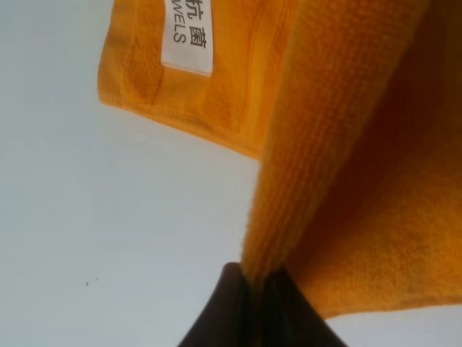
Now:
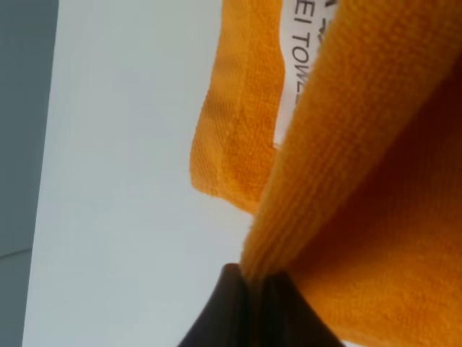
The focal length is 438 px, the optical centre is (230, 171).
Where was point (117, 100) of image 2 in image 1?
[14, 24]
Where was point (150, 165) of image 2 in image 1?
[43, 76]
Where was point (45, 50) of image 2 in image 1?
out of view
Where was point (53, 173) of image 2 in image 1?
out of view
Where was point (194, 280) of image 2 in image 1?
[80, 164]
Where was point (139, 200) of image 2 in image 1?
[33, 107]
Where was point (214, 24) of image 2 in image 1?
out of view
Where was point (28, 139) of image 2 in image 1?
out of view
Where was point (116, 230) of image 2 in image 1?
[11, 136]
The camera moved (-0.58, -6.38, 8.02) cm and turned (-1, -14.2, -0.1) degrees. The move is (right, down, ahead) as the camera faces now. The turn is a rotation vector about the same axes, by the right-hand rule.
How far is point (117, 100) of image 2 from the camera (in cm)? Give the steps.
Match in image 1: (14, 24)
Lens distortion: small
Corrected for the turn = (14, 24) rotated by (1, 14.2, 0.1) degrees = (136, 28)
Parallax in y = 28 − 100 = -72 px
Pixels from centre = 28 − 171 = -143 px
Depth = (focal length × move down − pixels from centre × move ahead) / parallax = (438 × (-6.38) − (-143) × 8.02) / (-72) = (-2794.44 − (-1146.86)) / (-72) = -1647.58 / (-72) = 22.9 cm
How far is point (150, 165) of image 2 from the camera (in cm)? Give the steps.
Match in image 1: (43, 76)
Lens distortion: small
Corrected for the turn = (43, 76) rotated by (1, 14.2, 0.1) degrees = (161, 75)
Parallax in y = 75 − 165 = -90 px
Pixels from centre = 75 − 171 = -96 px
Depth = (focal length × move down − pixels from centre × move ahead) / parallax = (438 × (-6.38) − (-96) × 8.02) / (-90) = (-2794.44 − (-769.92)) / (-90) = -2024.52 / (-90) = 22.5 cm
